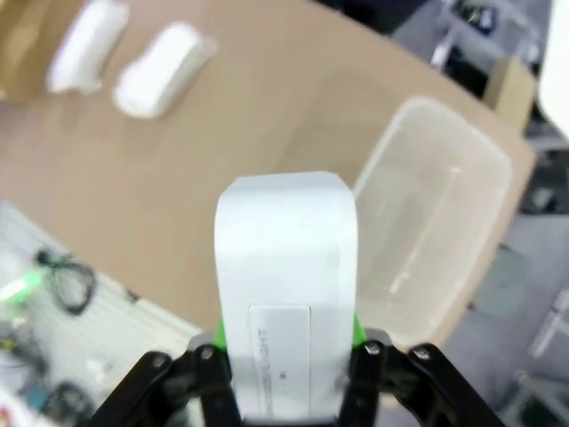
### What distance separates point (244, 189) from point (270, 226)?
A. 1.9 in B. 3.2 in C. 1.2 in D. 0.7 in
D

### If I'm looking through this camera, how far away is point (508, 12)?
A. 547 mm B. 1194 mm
B

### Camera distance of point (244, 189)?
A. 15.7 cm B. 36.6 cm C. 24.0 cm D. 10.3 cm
D

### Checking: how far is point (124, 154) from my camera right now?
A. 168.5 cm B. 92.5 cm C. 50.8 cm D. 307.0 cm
C

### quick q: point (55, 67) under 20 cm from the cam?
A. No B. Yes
A

